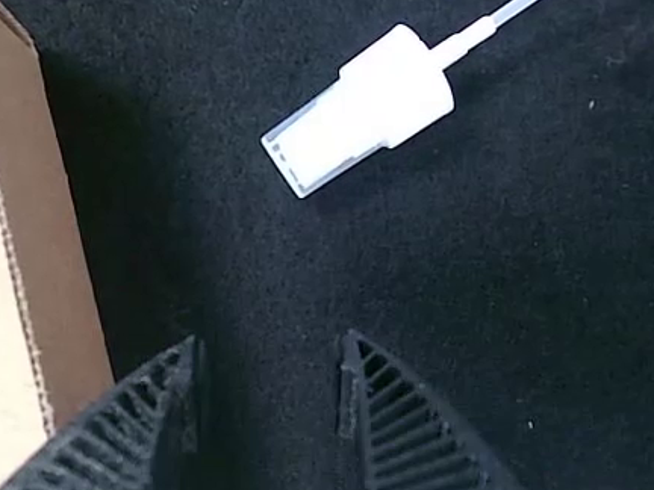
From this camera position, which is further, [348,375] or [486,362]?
[486,362]

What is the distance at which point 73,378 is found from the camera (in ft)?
0.422

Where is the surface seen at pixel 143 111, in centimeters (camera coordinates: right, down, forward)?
(-4.9, -3.6, 18.2)

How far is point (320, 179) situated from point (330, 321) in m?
0.036

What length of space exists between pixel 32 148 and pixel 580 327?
0.444 ft

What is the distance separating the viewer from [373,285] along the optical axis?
17.5 centimetres

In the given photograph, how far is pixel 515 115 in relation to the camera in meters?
0.181

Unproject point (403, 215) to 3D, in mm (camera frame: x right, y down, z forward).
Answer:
(19, -7, 177)

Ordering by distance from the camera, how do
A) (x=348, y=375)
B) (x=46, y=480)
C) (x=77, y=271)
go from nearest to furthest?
(x=46, y=480)
(x=348, y=375)
(x=77, y=271)

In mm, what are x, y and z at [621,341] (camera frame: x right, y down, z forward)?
(71, 23, 173)

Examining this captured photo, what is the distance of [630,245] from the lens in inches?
6.93

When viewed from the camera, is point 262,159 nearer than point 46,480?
No

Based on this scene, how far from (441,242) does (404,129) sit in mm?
31

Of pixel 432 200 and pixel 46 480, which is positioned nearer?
pixel 46 480

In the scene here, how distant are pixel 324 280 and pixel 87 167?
0.231 ft

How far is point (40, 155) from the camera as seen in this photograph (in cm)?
15.4

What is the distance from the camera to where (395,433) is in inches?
4.26

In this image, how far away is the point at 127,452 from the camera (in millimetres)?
100

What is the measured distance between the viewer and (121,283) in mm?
175

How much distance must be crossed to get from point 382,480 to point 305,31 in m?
0.126

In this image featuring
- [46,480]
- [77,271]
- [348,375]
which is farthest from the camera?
[77,271]

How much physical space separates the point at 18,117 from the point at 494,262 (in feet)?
0.384

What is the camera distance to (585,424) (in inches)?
6.69
